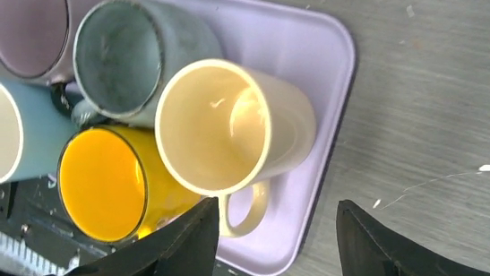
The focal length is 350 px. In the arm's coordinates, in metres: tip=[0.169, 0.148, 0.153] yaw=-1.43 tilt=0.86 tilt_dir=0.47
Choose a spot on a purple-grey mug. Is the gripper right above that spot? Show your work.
Purple-grey mug: pixel (47, 0)
Spot straight below the gripper: (342, 173)
Error right in the image ≈ -0.238 m
Error up in the image ≈ 0.146 m
Image right, in the arm's axes = (cos(yaw), sin(yaw)) = (cos(-1.43), sin(-1.43)) = (0.140, -0.990)
Image up, in the arm's axes = (-sin(yaw), cos(yaw)) = (0.990, 0.140)
Move = error right × image right + error up × image up = -0.238 × (0.140, -0.990) + 0.146 × (0.990, 0.140) = (0.111, 0.256) m
Goal = tip + move = (0.169, 0.148) + (0.111, 0.256) = (0.280, 0.404) m
Length of the move = √(0.111² + 0.256²) = 0.279 m
Lined up (within 0.02 m)? 0.279 ≥ 0.02, so no
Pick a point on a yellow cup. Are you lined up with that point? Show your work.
Yellow cup: pixel (120, 193)
Spot straight below the gripper: (342, 173)
Error right in the image ≈ -0.178 m
Error up in the image ≈ -0.017 m
Image right, in the arm's axes = (cos(yaw), sin(yaw)) = (cos(-1.43), sin(-1.43)) = (0.140, -0.990)
Image up, in the arm's axes = (-sin(yaw), cos(yaw)) = (0.990, 0.140)
Move = error right × image right + error up × image up = -0.178 × (0.140, -0.990) + (-0.017) × (0.990, 0.140) = (-0.042, 0.174) m
Goal = tip + move = (0.169, 0.148) + (-0.042, 0.174) = (0.127, 0.322) m
Length of the move = √((-0.042)² + 0.174²) = 0.179 m
Lined up (within 0.02 m)? 0.179 ≥ 0.02, so no
